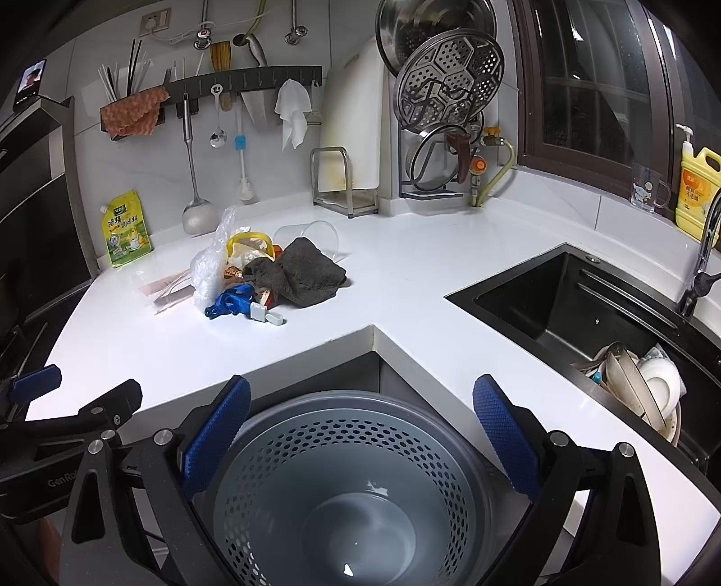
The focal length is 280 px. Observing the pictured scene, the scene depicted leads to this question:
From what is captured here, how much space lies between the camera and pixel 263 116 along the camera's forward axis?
55.6 centimetres

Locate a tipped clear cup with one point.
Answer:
(316, 235)

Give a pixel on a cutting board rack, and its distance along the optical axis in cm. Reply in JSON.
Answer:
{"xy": [346, 181], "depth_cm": 56.6}

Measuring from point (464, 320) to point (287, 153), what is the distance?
0.659 meters

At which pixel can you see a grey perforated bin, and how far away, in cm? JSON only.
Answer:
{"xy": [346, 486], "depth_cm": 35.9}

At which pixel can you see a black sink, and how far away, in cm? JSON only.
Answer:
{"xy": [586, 316], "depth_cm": 44.5}

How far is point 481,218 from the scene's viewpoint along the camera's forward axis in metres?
0.618

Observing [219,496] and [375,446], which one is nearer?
[219,496]

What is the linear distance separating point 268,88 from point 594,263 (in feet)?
2.799

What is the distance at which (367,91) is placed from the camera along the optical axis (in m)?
0.456

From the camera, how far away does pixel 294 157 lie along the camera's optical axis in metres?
0.675

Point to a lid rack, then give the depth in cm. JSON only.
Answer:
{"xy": [431, 195], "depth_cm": 58.0}

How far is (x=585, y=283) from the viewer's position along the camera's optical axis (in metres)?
0.432

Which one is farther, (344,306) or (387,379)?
(387,379)

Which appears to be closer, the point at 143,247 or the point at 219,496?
the point at 219,496

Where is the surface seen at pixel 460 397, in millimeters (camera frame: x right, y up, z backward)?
(75, -68, -195)

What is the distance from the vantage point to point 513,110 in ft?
1.879

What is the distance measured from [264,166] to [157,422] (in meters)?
0.672

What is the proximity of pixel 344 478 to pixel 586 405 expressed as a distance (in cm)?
32.7

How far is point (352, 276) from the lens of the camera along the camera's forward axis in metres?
0.365

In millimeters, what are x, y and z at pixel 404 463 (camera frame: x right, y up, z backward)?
(52, -189, -299)

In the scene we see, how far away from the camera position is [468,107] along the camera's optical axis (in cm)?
50.5
